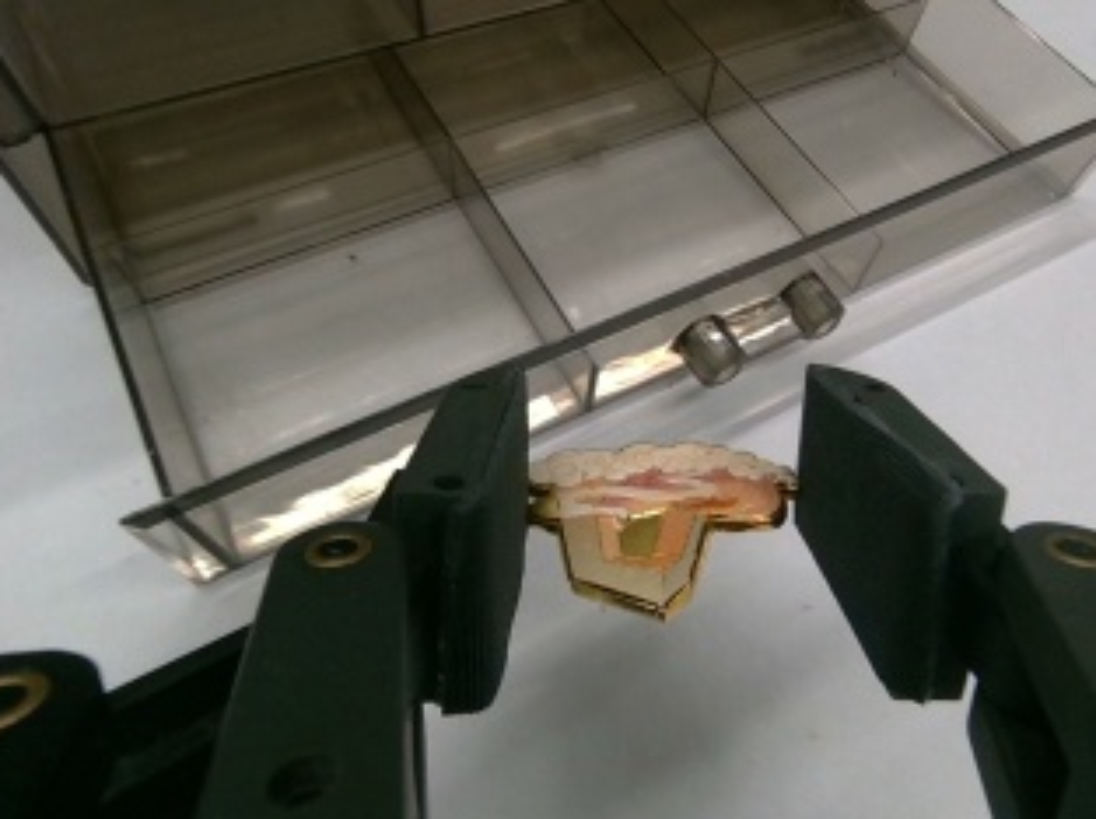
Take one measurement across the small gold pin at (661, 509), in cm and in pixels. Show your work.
Physical size ≈ 2.2 cm
Endpoints: (661, 446), (661, 617)
Size in pixels = 617 - 446 = 171 px
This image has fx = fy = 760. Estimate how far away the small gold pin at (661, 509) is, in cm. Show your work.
Depth = focal length × physical size / size in pixels = 760 × 2.2 / 171 = 9.8 cm
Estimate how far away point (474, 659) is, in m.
0.077
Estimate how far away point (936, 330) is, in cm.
17.5
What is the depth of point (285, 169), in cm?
18.4
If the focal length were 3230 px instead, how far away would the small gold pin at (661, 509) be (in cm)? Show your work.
Depth = focal length × physical size / size in pixels = 3230 × 2.2 / 171 = 41.6 cm
